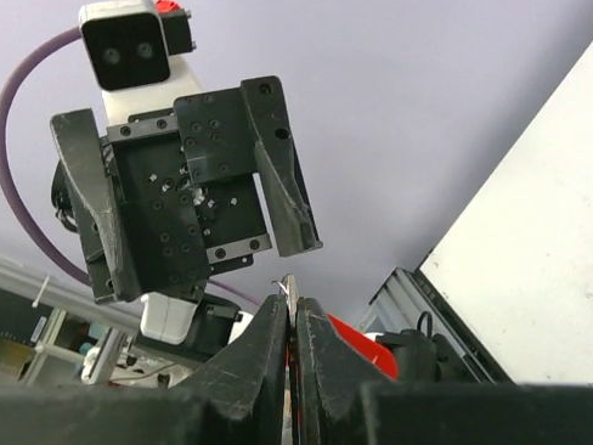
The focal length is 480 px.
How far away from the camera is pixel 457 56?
74.3 cm

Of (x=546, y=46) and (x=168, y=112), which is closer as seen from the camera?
(x=168, y=112)

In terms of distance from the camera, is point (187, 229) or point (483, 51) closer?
point (187, 229)

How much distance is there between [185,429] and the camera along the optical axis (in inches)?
1.38

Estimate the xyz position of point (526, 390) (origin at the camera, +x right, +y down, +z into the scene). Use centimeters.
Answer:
(1.7, 1.2, 3.4)

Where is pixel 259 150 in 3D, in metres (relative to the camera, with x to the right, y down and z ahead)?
(-0.019, -0.037, 0.249)

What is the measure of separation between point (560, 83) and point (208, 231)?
744mm

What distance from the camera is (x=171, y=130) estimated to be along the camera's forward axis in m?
0.273

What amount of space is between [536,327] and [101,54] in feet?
1.865

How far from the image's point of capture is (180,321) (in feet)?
1.679

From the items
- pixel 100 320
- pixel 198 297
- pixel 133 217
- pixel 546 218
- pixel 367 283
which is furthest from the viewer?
pixel 367 283

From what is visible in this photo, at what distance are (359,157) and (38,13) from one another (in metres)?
0.490

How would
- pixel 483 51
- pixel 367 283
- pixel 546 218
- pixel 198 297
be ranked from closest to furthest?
pixel 198 297, pixel 546 218, pixel 483 51, pixel 367 283

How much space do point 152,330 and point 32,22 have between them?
0.433 metres

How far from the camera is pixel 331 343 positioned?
10.1 centimetres

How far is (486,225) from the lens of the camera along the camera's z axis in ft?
2.458

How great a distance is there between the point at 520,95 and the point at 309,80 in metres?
0.355

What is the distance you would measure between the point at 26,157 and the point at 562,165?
76.6 centimetres

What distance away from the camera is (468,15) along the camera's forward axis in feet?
2.363

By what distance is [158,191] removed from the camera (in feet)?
0.880

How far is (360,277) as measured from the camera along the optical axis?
2.896 feet

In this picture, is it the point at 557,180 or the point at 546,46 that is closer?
the point at 557,180

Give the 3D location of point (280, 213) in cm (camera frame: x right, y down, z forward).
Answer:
(-0.8, -0.4, 22.2)
